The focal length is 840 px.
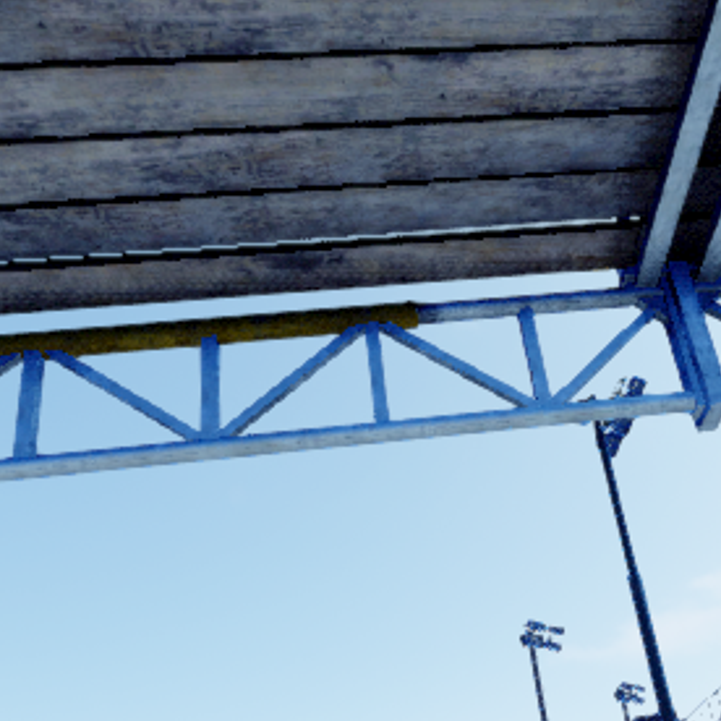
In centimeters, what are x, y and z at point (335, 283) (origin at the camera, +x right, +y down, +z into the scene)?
(-5, -21, 271)

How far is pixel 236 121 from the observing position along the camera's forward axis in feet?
7.45

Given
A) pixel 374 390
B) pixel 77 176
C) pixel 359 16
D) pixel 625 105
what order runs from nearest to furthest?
pixel 359 16 → pixel 625 105 → pixel 77 176 → pixel 374 390

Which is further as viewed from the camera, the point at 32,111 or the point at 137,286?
the point at 137,286

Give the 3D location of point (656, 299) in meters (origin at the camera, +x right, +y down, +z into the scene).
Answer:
(0.98, -0.19, 2.68)

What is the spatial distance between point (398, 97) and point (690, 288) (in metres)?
1.10

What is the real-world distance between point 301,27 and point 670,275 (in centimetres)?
134

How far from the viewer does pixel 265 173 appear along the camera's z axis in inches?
94.2

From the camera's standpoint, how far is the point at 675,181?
2368 millimetres

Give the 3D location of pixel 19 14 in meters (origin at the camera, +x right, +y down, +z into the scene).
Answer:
(-0.67, -0.68, 2.06)

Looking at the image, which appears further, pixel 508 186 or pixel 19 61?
pixel 508 186

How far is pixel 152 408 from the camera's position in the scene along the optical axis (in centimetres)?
259

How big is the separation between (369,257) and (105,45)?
0.85 m

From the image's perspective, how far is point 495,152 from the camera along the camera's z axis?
2351 millimetres

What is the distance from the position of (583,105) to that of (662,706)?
1960 cm

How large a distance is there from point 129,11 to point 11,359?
1.14m

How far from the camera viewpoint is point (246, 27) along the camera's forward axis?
81.8 inches

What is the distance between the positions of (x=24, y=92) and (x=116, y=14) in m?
0.31

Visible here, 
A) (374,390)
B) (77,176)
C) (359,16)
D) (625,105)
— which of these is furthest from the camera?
(374,390)

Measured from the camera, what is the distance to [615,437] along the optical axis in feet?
76.9

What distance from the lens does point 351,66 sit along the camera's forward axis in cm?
216

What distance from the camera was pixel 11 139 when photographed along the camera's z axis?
233 cm

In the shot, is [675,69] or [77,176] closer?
[675,69]
